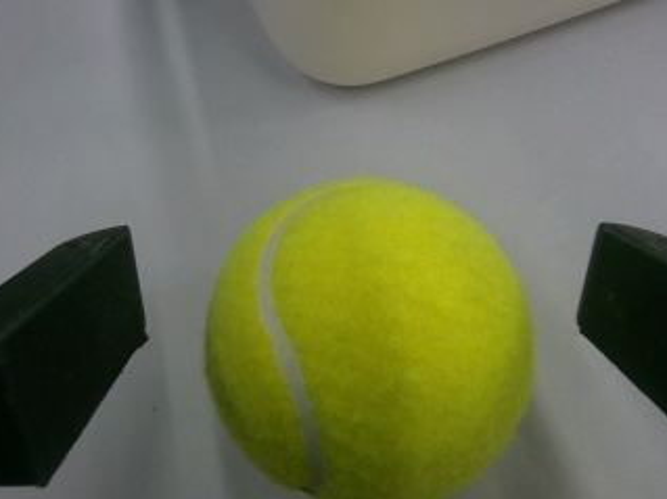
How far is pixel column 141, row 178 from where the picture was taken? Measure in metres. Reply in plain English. Maybe 0.164 m.
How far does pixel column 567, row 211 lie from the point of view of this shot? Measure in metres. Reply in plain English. I'd say 0.147 m.
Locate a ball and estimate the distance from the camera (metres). column 366, row 335, 0.070 m
